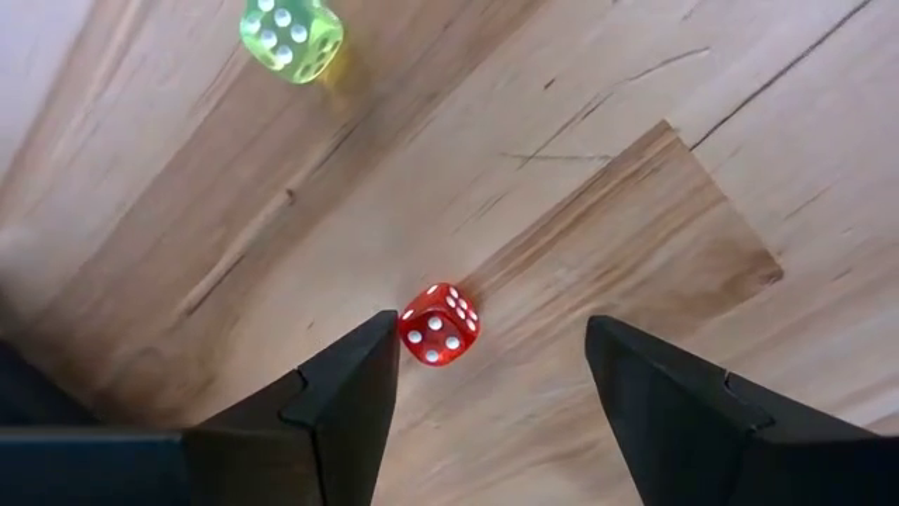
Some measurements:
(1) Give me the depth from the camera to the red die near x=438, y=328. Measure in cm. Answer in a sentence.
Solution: The red die near x=438, y=328 sits about 10.2 cm away.
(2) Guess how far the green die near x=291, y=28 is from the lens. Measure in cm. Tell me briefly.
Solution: About 8.4 cm from the camera.
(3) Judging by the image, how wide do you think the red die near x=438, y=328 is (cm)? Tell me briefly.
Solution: Around 1.7 cm across.
